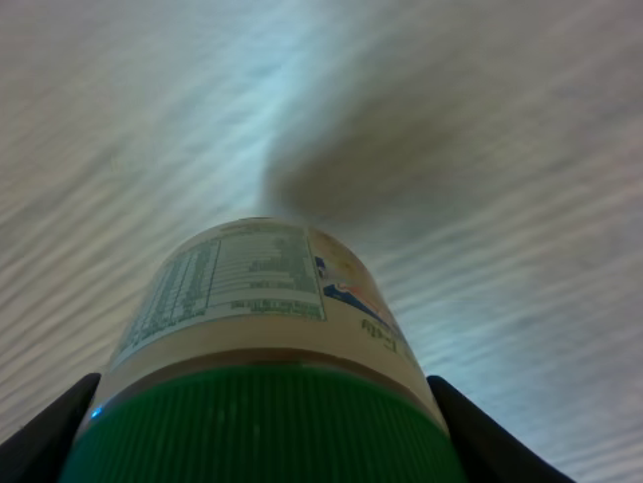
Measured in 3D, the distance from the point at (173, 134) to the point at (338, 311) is 167 millimetres.
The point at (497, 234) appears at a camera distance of 225 millimetres.
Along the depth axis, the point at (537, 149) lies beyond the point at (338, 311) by 135 millimetres.
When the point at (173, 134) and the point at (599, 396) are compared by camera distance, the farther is the point at (599, 396).
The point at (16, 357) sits 255 millimetres from the camera.
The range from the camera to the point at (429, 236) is 226 millimetres.
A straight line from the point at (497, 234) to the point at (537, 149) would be 43 millimetres long.
